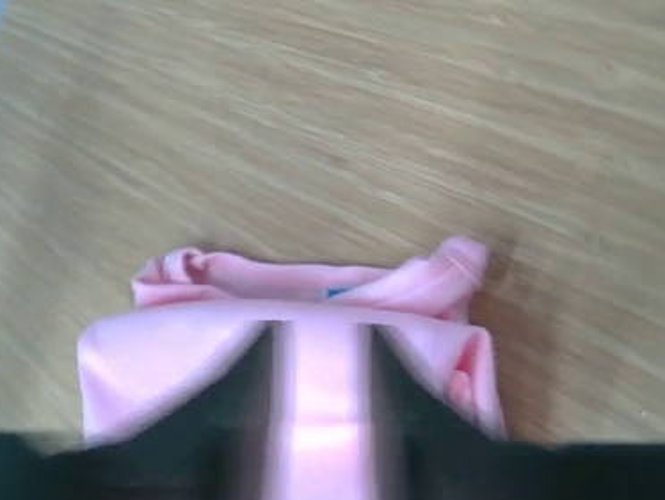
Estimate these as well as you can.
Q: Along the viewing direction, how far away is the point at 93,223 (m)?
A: The camera is 0.459 m from the point at 93,223.
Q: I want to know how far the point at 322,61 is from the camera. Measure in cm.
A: 35.6 cm or so.
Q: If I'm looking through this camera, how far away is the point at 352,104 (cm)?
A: About 34.2 cm.
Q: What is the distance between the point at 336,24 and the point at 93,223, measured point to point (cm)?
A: It's about 21.5 cm.
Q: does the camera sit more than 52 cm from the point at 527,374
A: no
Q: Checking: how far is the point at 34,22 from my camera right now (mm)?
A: The camera is 533 mm from the point at 34,22.
